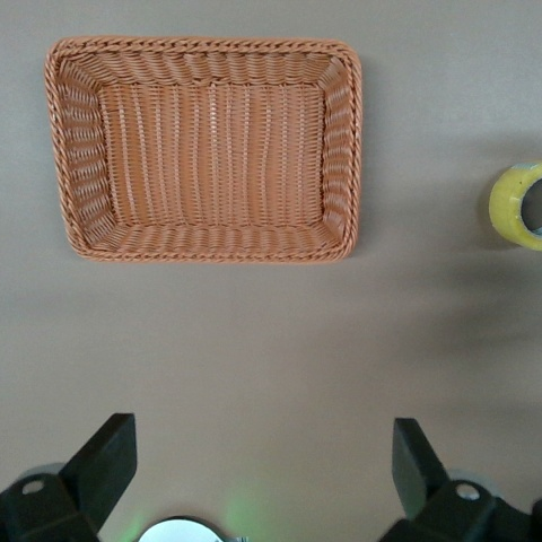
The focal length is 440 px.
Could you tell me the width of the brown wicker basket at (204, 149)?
245 mm.
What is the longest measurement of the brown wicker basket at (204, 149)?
344 mm.
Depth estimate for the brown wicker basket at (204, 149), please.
547 mm.
